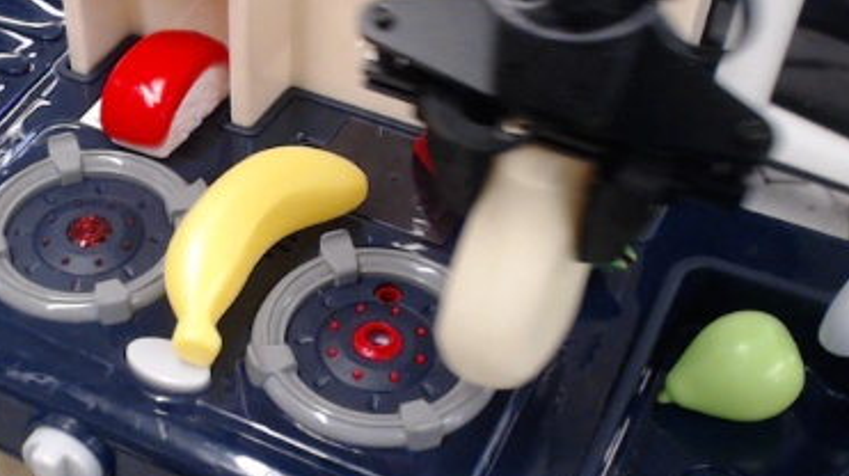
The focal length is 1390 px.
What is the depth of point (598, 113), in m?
0.323
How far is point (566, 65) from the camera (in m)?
0.311
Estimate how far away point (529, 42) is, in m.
0.309
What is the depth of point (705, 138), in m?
0.323
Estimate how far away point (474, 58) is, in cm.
33.9
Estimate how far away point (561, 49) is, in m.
0.306
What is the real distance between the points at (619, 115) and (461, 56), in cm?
4.1
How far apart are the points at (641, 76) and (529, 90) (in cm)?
2.9
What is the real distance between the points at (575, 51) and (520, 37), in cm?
1.3
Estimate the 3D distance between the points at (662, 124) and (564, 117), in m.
0.023
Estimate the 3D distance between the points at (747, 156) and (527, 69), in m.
0.055
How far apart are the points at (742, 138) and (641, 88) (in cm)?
2.6
